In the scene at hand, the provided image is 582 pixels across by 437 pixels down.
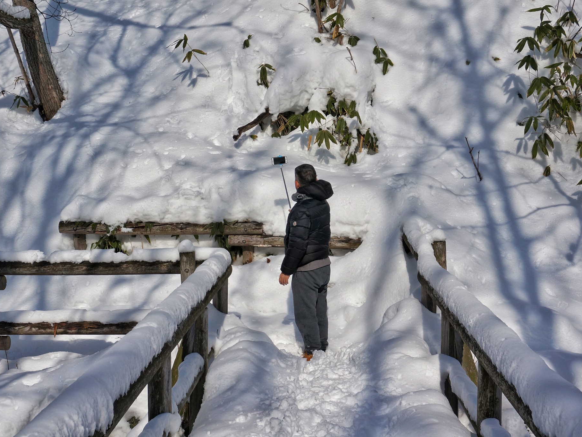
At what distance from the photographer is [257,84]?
883 centimetres

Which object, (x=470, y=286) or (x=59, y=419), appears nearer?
(x=59, y=419)

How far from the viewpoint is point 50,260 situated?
14.9 ft

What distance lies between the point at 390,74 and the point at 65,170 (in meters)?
6.18

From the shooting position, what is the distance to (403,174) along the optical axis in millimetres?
6727

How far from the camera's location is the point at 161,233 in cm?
666

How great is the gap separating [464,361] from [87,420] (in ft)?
8.97

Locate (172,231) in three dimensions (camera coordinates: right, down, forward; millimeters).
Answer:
(-1701, 184, 6648)

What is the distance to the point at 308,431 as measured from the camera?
3.15 m

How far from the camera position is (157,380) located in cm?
237

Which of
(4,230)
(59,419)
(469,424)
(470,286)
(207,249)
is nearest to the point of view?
(59,419)

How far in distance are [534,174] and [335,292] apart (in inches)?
155

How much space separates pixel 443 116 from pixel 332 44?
8.60 feet

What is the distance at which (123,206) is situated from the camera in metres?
6.71

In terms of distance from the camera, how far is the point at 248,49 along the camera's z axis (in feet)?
30.8

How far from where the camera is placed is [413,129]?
8.23 metres

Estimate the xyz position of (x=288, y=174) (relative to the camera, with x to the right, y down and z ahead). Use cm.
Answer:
(-3, -66, 695)

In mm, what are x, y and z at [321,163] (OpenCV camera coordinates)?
(513, -927, 7844)

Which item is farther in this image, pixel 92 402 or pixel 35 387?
pixel 35 387

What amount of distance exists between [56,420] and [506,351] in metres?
1.80

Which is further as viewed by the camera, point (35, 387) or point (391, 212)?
point (391, 212)

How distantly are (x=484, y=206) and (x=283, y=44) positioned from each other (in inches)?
201

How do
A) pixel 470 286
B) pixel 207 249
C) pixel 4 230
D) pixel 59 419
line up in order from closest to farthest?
pixel 59 419 < pixel 207 249 < pixel 470 286 < pixel 4 230
